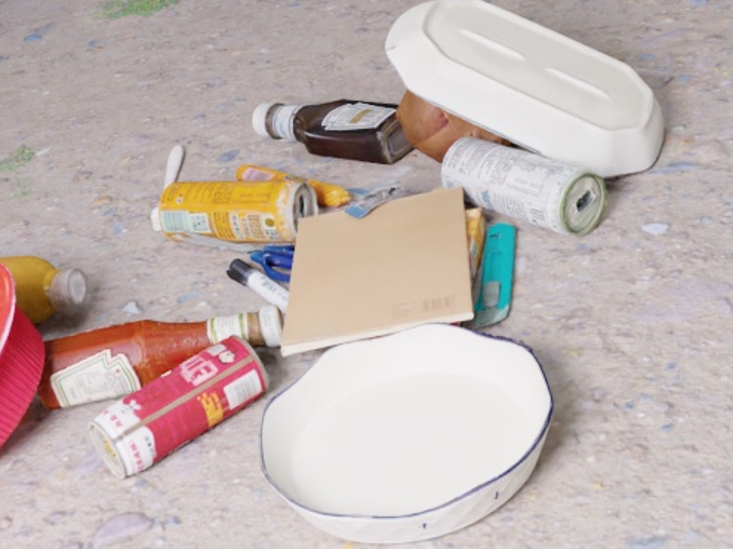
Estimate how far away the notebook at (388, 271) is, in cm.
111.5
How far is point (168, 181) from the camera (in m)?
1.411
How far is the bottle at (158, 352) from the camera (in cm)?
110.0
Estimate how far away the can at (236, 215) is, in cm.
127.3
